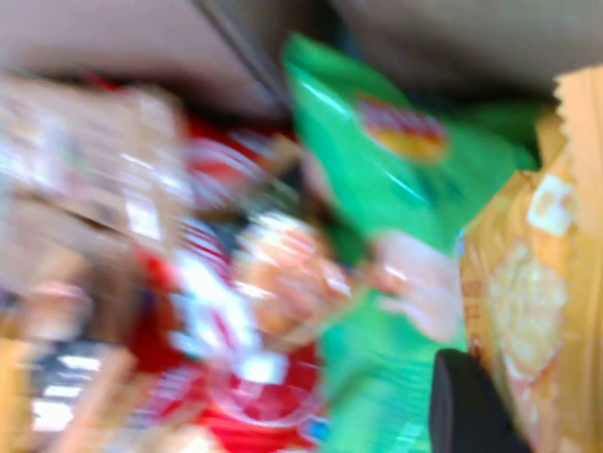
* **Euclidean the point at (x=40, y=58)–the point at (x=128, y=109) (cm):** 3.9
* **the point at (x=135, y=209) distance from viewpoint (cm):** 23.8
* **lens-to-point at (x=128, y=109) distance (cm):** 24.1
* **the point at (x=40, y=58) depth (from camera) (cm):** 23.2
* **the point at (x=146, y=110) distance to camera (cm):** 24.0
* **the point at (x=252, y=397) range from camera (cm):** 22.8
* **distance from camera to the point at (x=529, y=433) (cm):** 8.2
